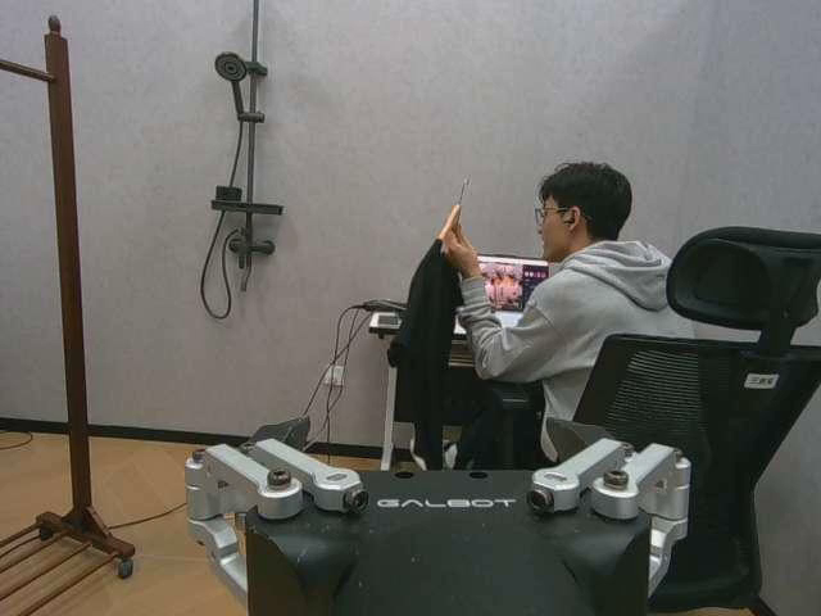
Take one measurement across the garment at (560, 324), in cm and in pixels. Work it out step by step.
Physical span ≈ 47.8 cm
Opposite edges: (497, 379), (652, 246)
Span in pixels = sqrt((652 - 497)^2 + (379 - 246)^2) = 204 px
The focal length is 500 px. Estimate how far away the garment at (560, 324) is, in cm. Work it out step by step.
Depth = focal length * physical span / span in pixels = 500 * 47.8 / 204 = 117.2 cm
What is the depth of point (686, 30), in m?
2.047
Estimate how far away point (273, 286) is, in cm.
225.1
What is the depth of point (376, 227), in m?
2.202
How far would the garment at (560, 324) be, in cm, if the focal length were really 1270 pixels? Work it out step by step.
Depth = focal length * physical span / span in pixels = 1270 * 47.8 / 204 = 297.6 cm
